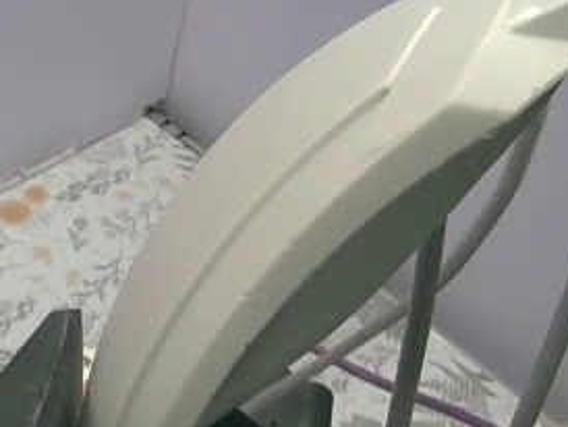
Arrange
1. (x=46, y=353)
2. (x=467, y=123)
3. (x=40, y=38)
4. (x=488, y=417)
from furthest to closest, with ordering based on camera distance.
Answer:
(x=488, y=417) > (x=40, y=38) > (x=46, y=353) > (x=467, y=123)

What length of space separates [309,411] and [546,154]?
1.615 ft

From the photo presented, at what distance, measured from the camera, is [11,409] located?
9.2cm

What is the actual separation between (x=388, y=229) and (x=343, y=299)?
0.45 inches

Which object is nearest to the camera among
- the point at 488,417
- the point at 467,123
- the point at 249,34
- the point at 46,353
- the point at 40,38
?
the point at 467,123

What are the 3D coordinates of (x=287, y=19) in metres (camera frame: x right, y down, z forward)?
(0.001, -0.217, 0.940)

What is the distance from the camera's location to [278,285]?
8.6 cm

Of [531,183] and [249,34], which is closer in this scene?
[531,183]

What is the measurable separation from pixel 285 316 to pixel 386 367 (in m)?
0.803

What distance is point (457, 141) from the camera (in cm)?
8.7

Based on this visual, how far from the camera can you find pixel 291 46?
37.41 inches

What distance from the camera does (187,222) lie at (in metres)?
0.095

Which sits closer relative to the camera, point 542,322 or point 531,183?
point 531,183

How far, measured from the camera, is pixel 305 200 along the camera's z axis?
8.6 cm

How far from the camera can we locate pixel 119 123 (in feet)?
3.439

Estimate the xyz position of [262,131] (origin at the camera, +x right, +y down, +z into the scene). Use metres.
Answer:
(-0.003, -0.009, 0.096)

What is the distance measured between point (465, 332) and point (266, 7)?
431 mm

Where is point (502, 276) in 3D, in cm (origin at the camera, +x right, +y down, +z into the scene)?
(22.4, 6.7, 91.3)

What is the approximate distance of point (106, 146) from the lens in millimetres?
1006

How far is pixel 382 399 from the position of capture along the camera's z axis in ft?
2.796

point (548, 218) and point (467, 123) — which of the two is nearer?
point (467, 123)

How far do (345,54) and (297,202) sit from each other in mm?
21

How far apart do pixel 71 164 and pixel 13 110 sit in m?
0.121
